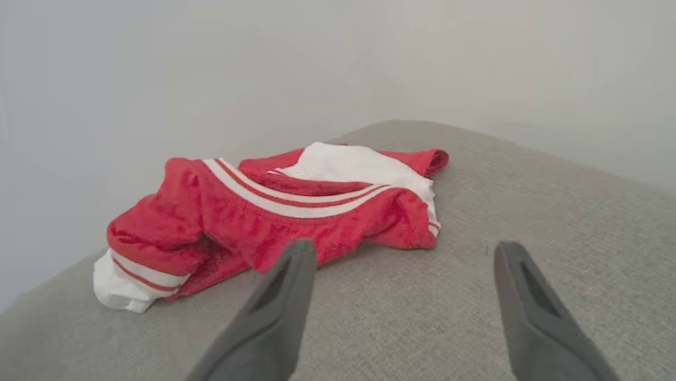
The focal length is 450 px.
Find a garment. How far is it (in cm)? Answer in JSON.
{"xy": [253, 212], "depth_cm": 30.6}
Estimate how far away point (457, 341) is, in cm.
24.0
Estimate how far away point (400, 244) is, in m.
0.31
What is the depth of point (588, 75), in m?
0.51
